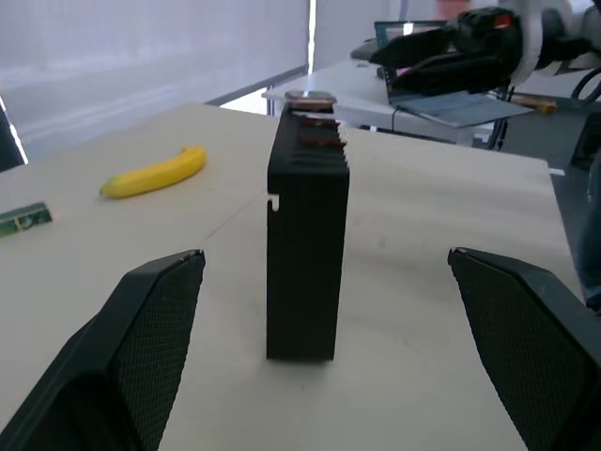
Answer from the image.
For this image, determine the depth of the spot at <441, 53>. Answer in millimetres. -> about 344 millimetres
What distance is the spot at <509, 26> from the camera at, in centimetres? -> about 30.3 centimetres
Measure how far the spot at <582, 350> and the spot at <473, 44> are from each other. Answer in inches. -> about 13.0 inches
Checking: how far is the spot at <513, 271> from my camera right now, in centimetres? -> about 7.6 centimetres
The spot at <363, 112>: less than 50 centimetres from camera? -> no
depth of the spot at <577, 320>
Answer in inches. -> about 2.4 inches
